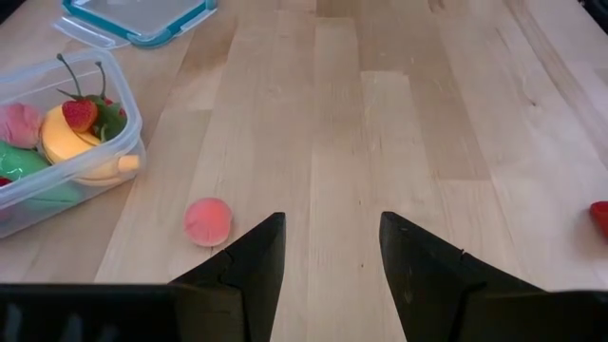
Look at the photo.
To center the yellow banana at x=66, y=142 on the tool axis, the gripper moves 186 mm left and 1 mm up.
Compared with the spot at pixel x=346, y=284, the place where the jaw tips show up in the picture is higher.
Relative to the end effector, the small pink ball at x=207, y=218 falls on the left.
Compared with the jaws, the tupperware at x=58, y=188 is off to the left.
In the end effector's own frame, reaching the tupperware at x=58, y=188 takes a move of 179 mm left, 24 mm down and 93 mm forward.
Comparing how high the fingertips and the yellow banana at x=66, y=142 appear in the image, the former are lower.
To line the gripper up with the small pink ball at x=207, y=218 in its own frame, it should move 75 mm left and 41 mm down.
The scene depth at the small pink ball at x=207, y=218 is 201 mm.
